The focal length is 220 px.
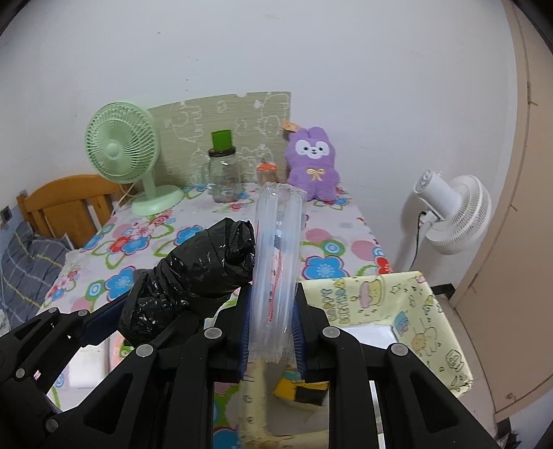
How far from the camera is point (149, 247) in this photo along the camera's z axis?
42.3 cm

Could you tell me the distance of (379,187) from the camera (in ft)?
2.344

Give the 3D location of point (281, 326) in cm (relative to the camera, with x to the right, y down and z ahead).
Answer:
(0.3, 4.7, 9.6)

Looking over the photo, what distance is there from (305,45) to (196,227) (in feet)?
1.891

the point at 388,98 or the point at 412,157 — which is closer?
the point at 388,98

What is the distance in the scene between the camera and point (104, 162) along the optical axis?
411mm

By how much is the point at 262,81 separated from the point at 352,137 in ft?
1.047

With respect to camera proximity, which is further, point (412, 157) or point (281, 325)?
point (412, 157)

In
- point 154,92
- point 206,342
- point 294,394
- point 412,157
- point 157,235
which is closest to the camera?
point 206,342

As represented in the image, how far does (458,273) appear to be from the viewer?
0.991 metres

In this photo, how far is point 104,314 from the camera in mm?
95

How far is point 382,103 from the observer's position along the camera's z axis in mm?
562

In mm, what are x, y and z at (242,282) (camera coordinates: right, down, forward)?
(-17, 29, 107)

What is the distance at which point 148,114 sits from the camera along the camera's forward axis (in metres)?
0.401

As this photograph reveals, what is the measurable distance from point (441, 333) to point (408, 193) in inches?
27.59

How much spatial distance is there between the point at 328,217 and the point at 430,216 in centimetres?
38.2

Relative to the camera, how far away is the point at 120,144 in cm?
39.5

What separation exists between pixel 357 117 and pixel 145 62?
68.0cm

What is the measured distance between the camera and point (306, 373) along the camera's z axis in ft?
0.207

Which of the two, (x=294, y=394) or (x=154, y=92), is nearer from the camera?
(x=294, y=394)

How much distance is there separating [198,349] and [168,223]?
504 mm

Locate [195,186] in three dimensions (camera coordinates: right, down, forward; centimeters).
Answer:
(-26.3, -12.6, 69.1)

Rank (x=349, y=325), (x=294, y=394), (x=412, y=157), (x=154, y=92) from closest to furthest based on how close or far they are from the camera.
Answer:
1. (x=294, y=394)
2. (x=349, y=325)
3. (x=154, y=92)
4. (x=412, y=157)
